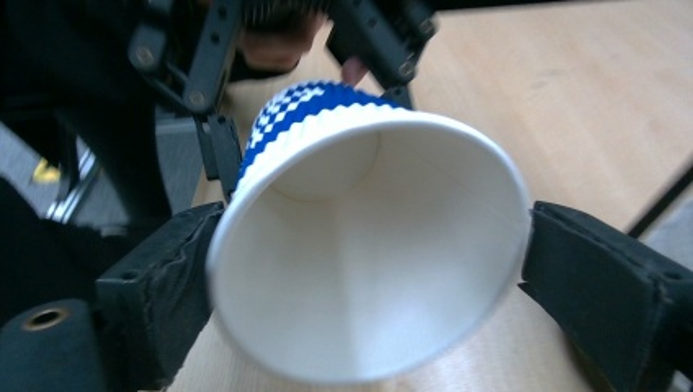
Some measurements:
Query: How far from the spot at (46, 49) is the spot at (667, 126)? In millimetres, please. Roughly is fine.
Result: 498
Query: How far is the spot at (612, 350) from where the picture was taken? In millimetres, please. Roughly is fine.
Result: 64
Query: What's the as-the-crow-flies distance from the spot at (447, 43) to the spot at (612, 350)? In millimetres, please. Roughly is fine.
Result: 386
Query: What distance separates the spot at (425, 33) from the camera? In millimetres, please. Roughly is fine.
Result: 150
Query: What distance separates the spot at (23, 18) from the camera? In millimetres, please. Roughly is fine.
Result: 269
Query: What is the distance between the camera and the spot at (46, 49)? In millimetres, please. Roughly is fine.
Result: 282
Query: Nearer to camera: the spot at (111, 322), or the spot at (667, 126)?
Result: spot at (111, 322)
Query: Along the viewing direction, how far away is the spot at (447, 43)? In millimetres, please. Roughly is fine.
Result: 390
